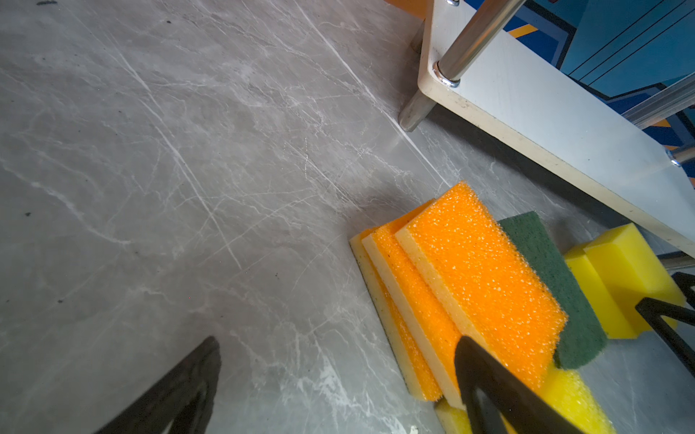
[request] If the gripper sweeps from the far right of the camera view to the far left, does it pass the green-topped sponge near (582, 336) after or before passing its current position?
A: before B: after
[reply] A: before
[request] To group a napkin with the green-topped sponge near (582, 336), which side of the photo, left or right, should it be placed on?
A: right B: left
[reply] A: right
